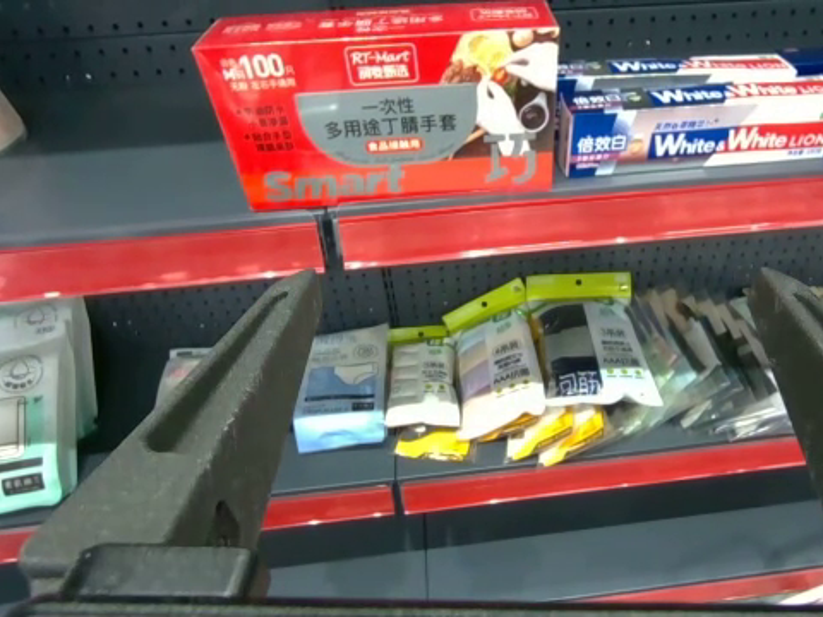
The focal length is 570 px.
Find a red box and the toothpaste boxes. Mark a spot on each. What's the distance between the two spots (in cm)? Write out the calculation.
Red box: at (378, 77), depth ≈ 37.1 cm
Toothpaste boxes: at (715, 139), depth ≈ 43.9 cm
Difference across the image ≈ 25.1 cm
Depth difference = 43.9 − 37.1 = 6.8 cm
Straight-line distance = √(difference across the image² + depth difference²) = √(25.1² + 6.8²) = 26.0 cm
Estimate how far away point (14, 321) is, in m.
0.759
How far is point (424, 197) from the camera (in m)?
0.426
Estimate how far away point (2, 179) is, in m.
0.478
